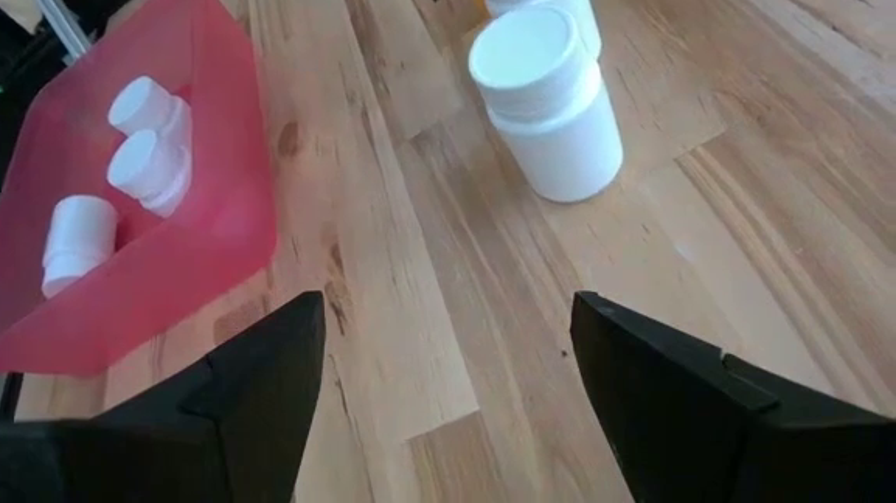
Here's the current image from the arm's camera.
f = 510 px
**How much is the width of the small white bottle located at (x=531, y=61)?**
~3.7 cm

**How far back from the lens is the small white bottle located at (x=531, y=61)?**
~15.5 cm

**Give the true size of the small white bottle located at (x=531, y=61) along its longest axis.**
~7.6 cm

